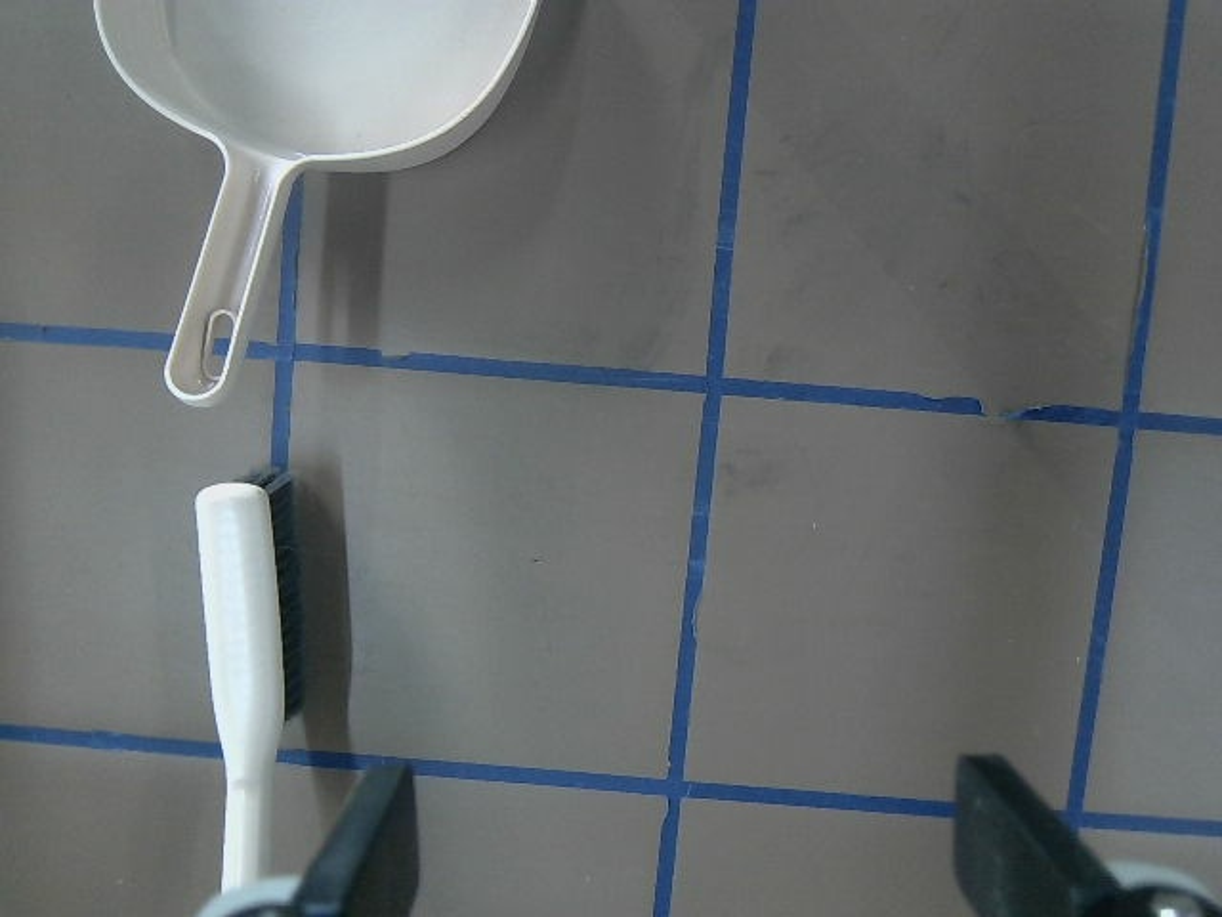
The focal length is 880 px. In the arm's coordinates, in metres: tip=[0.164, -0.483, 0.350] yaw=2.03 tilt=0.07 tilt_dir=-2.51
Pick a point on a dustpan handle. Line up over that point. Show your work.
Dustpan handle: at (243, 230)
Spot straight below the gripper: (646, 542)
Error right in the picture: about -0.193 m
Error up in the picture: about 0.165 m
Picture right, in the arm's axes = (cos(yaw), sin(yaw)) = (cos(2.03), sin(2.03)) = (-0.443, 0.896)
Picture up, in the arm's axes = (-sin(yaw), cos(yaw)) = (-0.896, -0.443)
Move = error right * picture right + error up * picture up = -0.193 * (-0.443, 0.896) + 0.165 * (-0.896, -0.443) = (-0.062, -0.246) m
Target = tip + move = (0.164, -0.483) + (-0.062, -0.246) = (0.102, -0.729) m
Length of the move = sqrt((-0.062)^2 + (-0.246)^2) = 0.254 m
Lined up before moving (within 0.02 m)? 0.254 >= 0.02, so no
